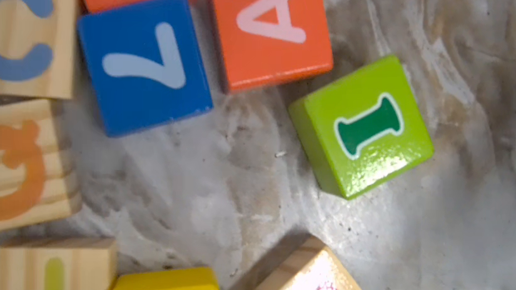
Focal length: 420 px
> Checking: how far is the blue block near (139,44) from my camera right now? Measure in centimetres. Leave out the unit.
11.0
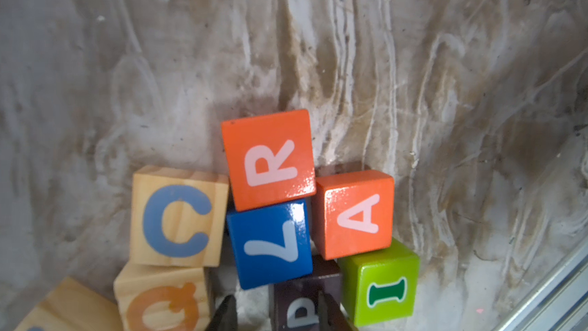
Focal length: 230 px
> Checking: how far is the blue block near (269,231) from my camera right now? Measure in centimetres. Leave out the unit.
8.4
